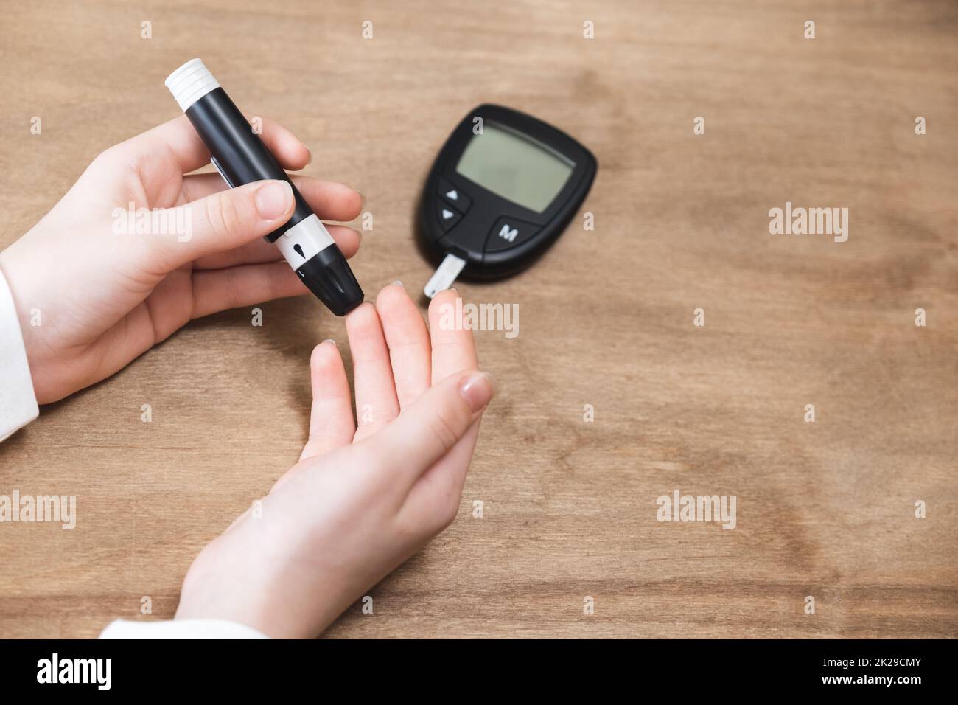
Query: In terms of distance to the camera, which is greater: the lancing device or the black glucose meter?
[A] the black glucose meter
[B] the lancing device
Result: A
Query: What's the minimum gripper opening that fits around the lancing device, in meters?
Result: 0.021 meters
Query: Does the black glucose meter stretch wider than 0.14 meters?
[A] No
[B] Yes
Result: A
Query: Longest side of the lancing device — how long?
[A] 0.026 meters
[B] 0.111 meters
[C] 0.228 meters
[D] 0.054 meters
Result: B
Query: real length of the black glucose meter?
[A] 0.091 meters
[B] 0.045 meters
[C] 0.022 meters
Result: A
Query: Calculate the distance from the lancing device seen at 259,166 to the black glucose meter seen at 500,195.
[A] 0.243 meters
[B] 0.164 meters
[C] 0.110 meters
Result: C
